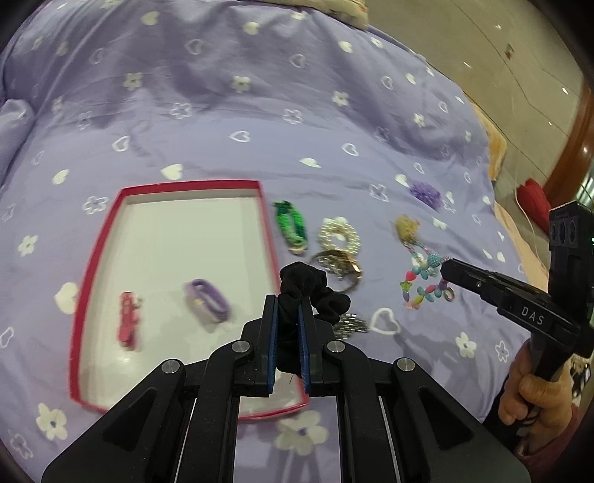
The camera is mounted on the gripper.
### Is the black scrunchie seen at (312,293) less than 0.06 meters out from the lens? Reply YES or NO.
NO.

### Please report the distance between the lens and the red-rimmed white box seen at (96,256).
About 0.198 meters.

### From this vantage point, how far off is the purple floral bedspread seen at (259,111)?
About 0.436 meters.

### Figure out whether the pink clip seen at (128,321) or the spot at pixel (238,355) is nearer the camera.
The spot at pixel (238,355).

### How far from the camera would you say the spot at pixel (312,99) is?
About 0.467 meters.

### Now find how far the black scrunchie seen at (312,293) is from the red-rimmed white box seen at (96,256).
About 0.247 meters.

